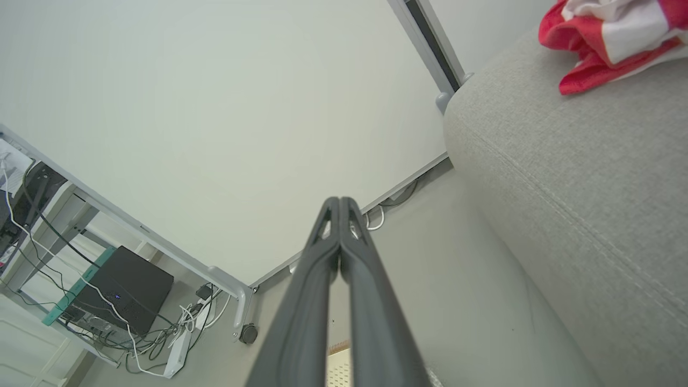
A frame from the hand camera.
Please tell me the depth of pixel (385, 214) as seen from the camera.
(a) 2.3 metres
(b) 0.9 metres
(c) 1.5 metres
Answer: b
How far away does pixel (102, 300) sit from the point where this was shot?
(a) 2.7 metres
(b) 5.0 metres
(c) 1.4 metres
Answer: c
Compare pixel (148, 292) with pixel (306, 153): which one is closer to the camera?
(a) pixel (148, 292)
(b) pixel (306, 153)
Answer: b
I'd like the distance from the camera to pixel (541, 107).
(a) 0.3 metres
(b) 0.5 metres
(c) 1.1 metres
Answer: a
